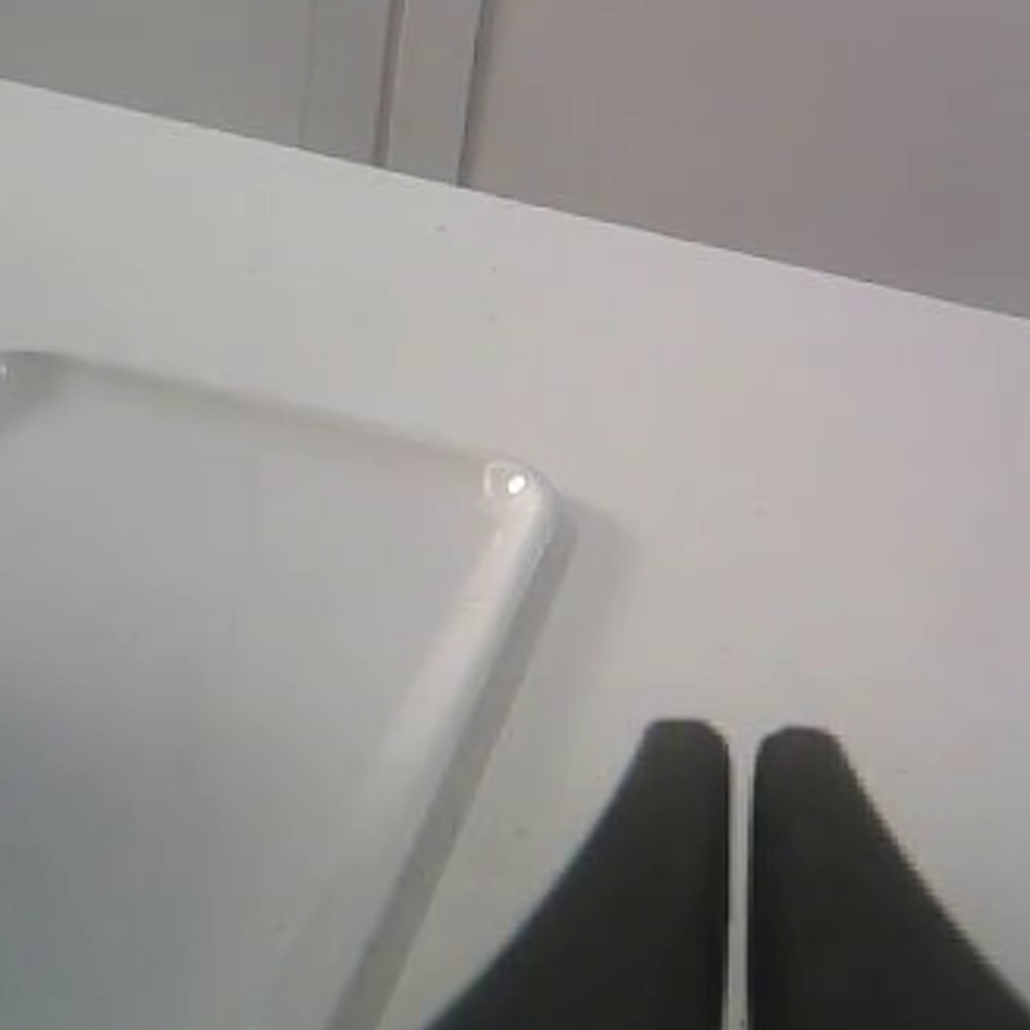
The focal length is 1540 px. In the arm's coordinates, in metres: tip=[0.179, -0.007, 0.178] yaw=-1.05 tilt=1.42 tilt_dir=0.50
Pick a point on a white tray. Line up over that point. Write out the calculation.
White tray: at (92, 717)
Where the gripper would land: below the picture
Offset right in the picture ≈ -0.131 m
Offset up in the picture ≈ 0.214 m
Picture right, in the arm's axes = (cos(yaw), sin(yaw)) = (cos(-1.05), sin(-1.05)) = (0.498, -0.867)
Picture up, in the arm's axes = (-sin(yaw), cos(yaw)) = (0.867, 0.498)
Move = offset right * picture right + offset up * picture up = -0.131 * (0.498, -0.867) + 0.214 * (0.867, 0.498) = (0.120, 0.220) m
Goal = tip + move = (0.179, -0.007) + (0.120, 0.220) = (0.299, 0.213) m
Distance to move = sqrt(0.120^2 + 0.220^2) = 0.251 m
Lined up already (within 0.02 m)? 0.251 >= 0.02, so no
